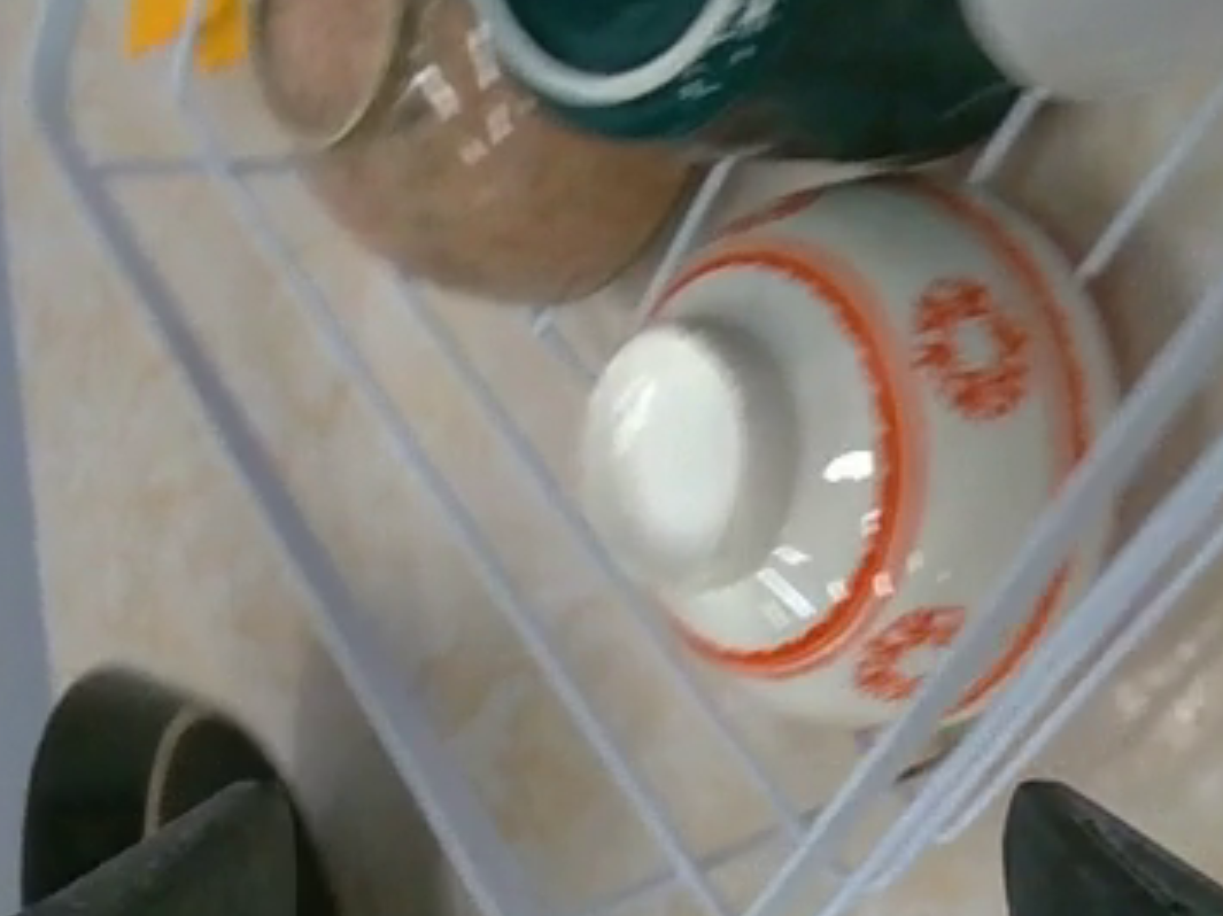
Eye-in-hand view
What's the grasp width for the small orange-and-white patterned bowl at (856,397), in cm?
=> The small orange-and-white patterned bowl at (856,397) measures 8.3 cm across.
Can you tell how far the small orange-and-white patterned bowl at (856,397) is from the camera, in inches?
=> The z-distance from the camera to the small orange-and-white patterned bowl at (856,397) is 10.1 in.
